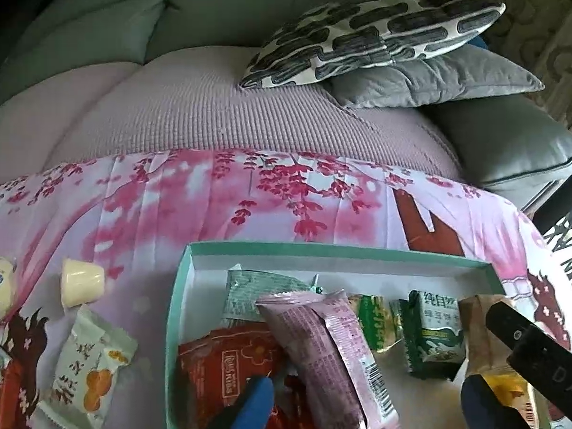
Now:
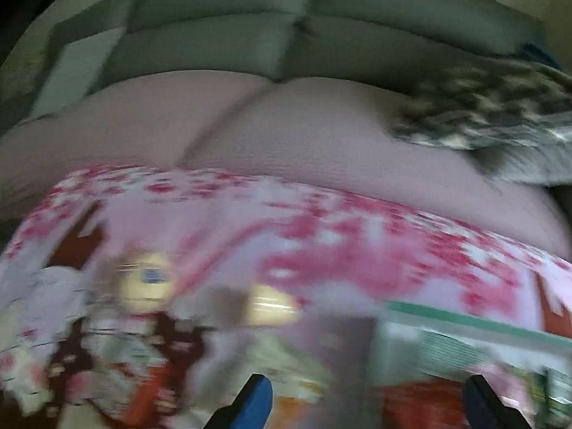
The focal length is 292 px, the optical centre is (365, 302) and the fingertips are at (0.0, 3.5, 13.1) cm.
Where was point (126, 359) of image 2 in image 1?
out of view
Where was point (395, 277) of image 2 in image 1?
[213, 222]
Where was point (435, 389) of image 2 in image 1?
[237, 335]
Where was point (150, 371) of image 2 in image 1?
[2, 374]
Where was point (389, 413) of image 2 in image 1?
[183, 372]
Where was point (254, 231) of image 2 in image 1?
[83, 212]
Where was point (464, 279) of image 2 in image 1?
[300, 208]
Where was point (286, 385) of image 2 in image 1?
[93, 358]
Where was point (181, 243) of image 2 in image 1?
[29, 243]
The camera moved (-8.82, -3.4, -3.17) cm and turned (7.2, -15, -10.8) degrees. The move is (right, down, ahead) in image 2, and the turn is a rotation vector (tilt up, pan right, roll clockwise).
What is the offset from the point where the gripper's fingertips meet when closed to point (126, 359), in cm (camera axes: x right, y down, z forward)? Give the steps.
Same point in image 1: out of view, so can't triangulate
Depth by eye ≈ 16.2 cm
Right of the camera ≈ -18.0 cm
Down from the camera ≈ 4.4 cm
Offset = (right, down, depth) − fingertips = (-18.0, 4.4, 16.2) − (0.0, 3.5, 13.1) = (-18.0, 0.9, 3.1) cm
Would the fingertips close on that exact spot? no
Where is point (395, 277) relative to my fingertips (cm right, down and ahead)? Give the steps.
Same point in image 1: (213, 222)
Lens distortion: too large to triangulate
Depth by eye ≈ 29.2 cm
Right of the camera = (x − centre x) × depth / focal length = (395 − 365) × 29.2 / 292 = 3.0 cm
Down from the camera = (y − centre y) × depth / focal length = (277 − 302) × 29.2 / 292 = -2.5 cm
Offset = (right, down, depth) − fingertips = (3.0, -2.5, 29.2) − (0.0, 3.5, 13.1) = (3.0, -6.0, 16.1) cm
Would the fingertips close on that exact spot? no
